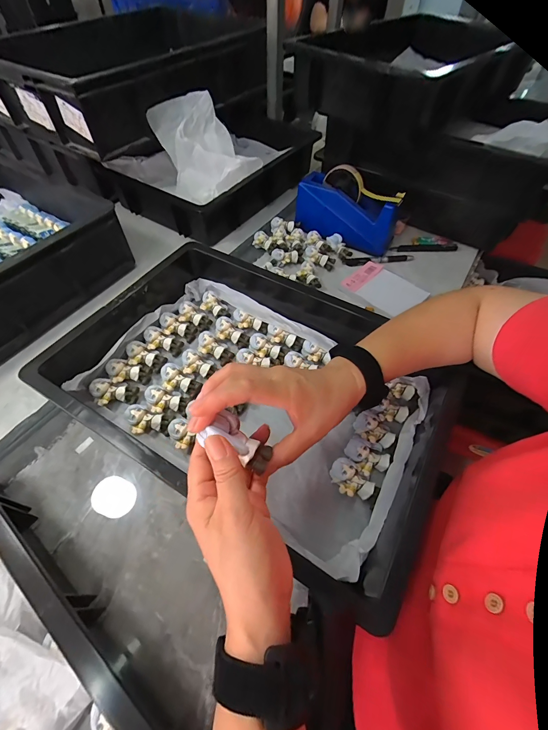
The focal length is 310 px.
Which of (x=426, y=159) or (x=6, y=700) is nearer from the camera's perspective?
(x=6, y=700)

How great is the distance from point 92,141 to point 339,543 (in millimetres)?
756

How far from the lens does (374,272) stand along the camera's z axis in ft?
1.813

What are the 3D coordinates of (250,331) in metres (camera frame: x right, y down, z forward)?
(-0.038, -0.055, 0.504)

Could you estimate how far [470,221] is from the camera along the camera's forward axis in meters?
0.513

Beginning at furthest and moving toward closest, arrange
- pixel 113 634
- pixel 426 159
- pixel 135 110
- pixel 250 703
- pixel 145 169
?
pixel 145 169, pixel 135 110, pixel 426 159, pixel 113 634, pixel 250 703

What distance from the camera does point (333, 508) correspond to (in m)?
0.351

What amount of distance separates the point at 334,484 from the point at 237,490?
0.195 m

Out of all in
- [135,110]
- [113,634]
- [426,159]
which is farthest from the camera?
[135,110]

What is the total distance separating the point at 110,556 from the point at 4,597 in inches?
3.44

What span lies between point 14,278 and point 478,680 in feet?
2.065

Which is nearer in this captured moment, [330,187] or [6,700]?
[6,700]

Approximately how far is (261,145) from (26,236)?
21.65 inches

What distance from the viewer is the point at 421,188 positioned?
1.725 ft

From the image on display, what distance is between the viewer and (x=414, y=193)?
53.6 centimetres

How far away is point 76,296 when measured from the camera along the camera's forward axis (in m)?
0.533

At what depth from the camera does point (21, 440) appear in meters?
0.405

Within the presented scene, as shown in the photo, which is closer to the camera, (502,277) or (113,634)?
(113,634)

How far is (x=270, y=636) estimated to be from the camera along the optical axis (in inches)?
6.94

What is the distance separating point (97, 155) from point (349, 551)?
0.748 metres

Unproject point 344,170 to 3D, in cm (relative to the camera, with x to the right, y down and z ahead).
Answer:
(12.0, -33.3, 53.1)

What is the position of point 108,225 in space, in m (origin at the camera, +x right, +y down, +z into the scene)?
(-0.273, -0.231, 0.513)

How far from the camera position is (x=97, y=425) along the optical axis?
317 millimetres
